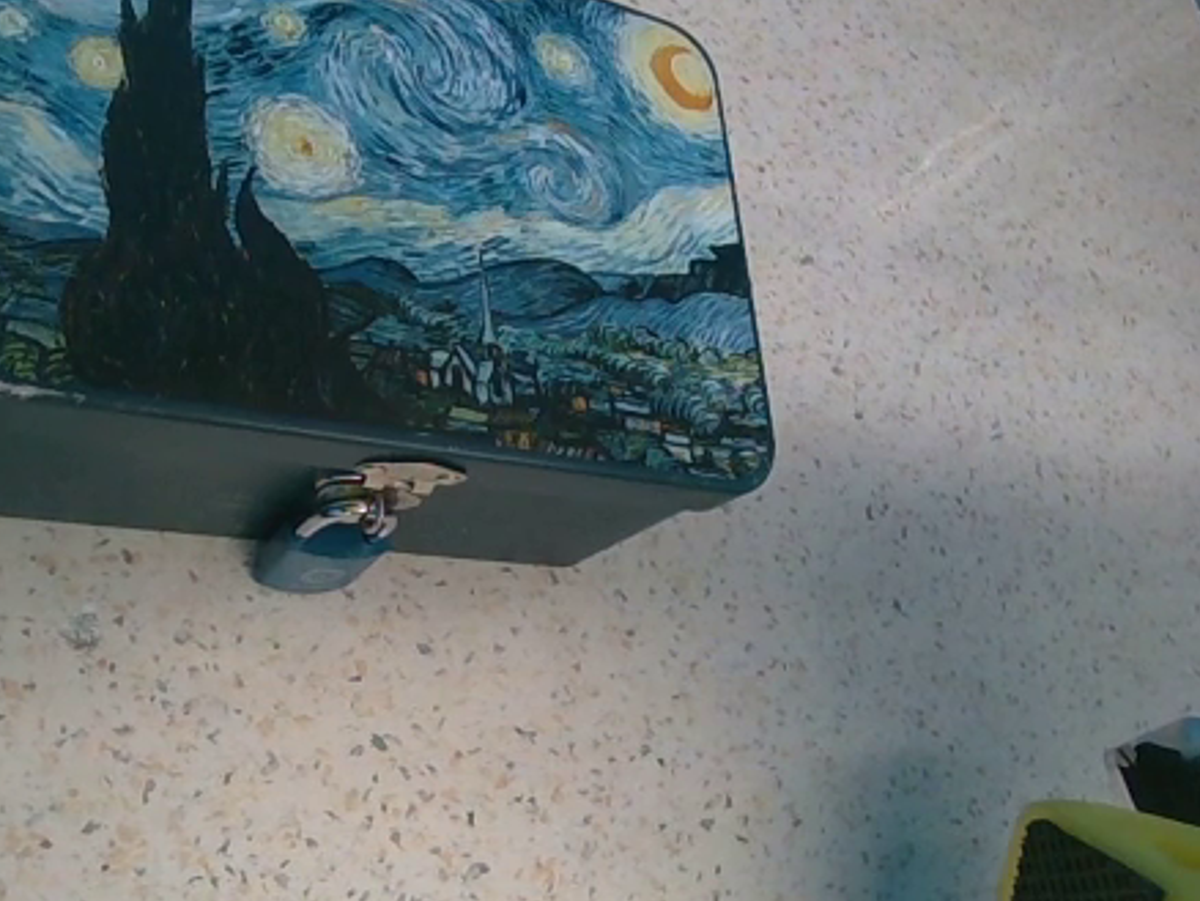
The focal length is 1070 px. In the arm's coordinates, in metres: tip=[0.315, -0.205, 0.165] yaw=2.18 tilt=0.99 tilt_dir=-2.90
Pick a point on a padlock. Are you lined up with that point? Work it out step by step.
Padlock: at (327, 543)
Going straight down, the gripper lands at: (118, 896)
Gap right in the picture ~ 0.029 m
Gap up in the picture ~ 0.073 m
Picture right, in the arm's axes = (cos(yaw), sin(yaw)) = (cos(2.18), sin(2.18)) = (-0.572, 0.820)
Picture up, in the arm's axes = (-sin(yaw), cos(yaw)) = (-0.820, -0.572)
Move = gap right * picture right + gap up * picture up = 0.029 * (-0.572, 0.820) + 0.073 * (-0.820, -0.572) = (-0.076, -0.018) m
Target = tip + move = (0.315, -0.205) + (-0.076, -0.018) = (0.239, -0.223) m
Length of the move = sqrt((-0.076)**2 + (-0.018)**2) = 0.078 m
Lined up (within 0.02 m)? 0.078 >= 0.02, so no
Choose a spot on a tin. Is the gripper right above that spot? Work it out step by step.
Tin: at (379, 162)
Going straight down, the gripper lands at: (118, 896)
Gap right in the picture ~ 0.018 m
Gap up in the picture ~ 0.137 m
Picture right, in the arm's axes = (cos(yaw), sin(yaw)) = (cos(2.18), sin(2.18)) = (-0.572, 0.820)
Picture up, in the arm's axes = (-sin(yaw), cos(yaw)) = (-0.820, -0.572)
Move = gap right * picture right + gap up * picture up = 0.018 * (-0.572, 0.820) + 0.137 * (-0.820, -0.572) = (-0.123, -0.064) m
Target = tip + move = (0.315, -0.205) + (-0.123, -0.064) = (0.192, -0.269) m
Length of the move = sqrt((-0.123)**2 + (-0.064)**2) = 0.139 m
Lined up (within 0.02 m)? 0.139 >= 0.02, so no
